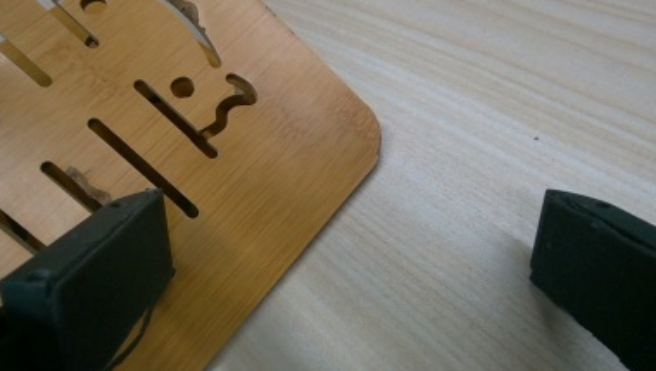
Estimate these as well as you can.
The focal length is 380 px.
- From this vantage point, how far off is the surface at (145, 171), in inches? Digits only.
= 3.5
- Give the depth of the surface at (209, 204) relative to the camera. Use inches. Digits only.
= 3.6
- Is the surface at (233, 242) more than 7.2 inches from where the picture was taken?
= No
